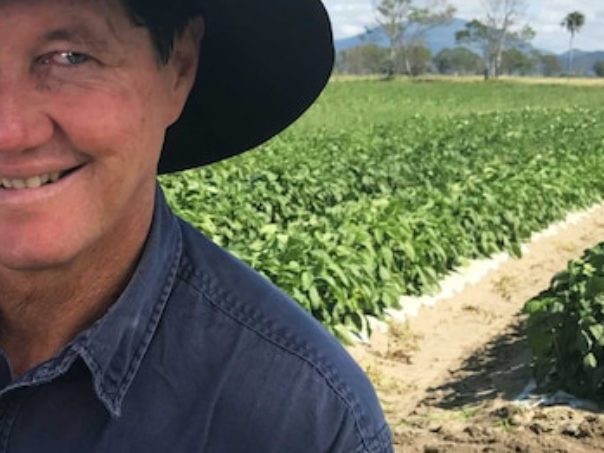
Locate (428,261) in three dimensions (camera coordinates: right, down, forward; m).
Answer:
(1.36, 0.39, 12.01)

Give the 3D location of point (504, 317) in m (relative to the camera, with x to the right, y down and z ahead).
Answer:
(2.13, 0.96, 11.72)

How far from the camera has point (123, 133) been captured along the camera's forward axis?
1.51 metres

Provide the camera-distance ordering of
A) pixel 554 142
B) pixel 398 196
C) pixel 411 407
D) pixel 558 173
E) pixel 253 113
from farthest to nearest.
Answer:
1. pixel 554 142
2. pixel 558 173
3. pixel 398 196
4. pixel 411 407
5. pixel 253 113

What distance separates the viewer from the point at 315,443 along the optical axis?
1474mm

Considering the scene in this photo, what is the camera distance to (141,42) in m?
1.53

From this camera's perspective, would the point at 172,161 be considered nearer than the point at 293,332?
No

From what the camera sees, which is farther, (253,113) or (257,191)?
(257,191)

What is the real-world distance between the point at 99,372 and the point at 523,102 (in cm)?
6897

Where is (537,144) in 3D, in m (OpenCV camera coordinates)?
(5.93, -2.09, 28.15)

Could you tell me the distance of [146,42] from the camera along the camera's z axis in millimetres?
1544

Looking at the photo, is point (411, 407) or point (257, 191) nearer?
point (411, 407)

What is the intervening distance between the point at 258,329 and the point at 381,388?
7335mm

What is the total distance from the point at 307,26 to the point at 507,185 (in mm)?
14554

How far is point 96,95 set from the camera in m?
1.48

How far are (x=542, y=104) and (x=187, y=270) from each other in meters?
66.6

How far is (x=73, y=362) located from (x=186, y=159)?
636 mm

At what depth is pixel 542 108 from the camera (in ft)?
196

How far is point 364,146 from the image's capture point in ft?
77.1

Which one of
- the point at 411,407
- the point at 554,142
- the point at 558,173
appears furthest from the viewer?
the point at 554,142

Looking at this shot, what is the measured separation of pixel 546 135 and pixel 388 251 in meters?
21.8

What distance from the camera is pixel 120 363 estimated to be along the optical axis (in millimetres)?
1481

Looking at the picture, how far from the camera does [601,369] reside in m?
8.03
